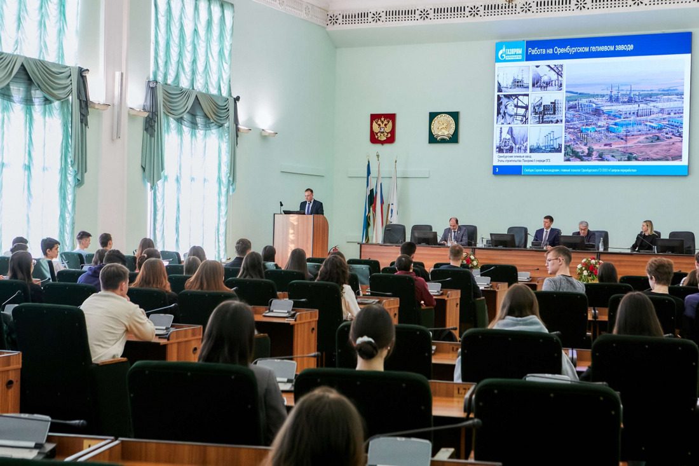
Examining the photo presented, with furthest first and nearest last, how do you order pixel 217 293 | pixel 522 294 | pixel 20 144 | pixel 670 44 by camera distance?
pixel 670 44 > pixel 20 144 > pixel 217 293 > pixel 522 294

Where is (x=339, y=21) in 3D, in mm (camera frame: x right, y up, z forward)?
(-215, 4597, 15453)

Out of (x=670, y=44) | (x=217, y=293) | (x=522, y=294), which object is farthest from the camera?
(x=670, y=44)

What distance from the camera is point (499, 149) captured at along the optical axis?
47.8ft

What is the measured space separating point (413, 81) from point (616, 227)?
5.25m

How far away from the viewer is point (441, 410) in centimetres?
286

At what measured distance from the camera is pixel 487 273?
29.1 ft

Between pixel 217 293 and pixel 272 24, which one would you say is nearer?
pixel 217 293

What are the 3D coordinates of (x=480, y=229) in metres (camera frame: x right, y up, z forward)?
(2.72, 0.08, 14.77)

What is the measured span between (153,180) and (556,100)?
26.0 ft

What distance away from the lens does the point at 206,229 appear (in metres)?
12.9

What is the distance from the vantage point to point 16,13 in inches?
374

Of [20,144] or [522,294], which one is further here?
[20,144]

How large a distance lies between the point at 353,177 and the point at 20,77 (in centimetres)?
792

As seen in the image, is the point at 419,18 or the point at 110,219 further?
the point at 419,18

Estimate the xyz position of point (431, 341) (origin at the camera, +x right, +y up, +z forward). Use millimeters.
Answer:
(422, -561, 3662)

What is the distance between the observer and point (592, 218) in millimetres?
13961

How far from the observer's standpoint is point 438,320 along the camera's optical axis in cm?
709

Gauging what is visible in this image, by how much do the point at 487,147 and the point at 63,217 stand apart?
850 cm

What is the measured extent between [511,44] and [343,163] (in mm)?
4408

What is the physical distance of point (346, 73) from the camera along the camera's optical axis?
1606 centimetres

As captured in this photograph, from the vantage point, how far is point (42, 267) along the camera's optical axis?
7680mm

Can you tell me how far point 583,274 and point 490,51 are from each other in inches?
322
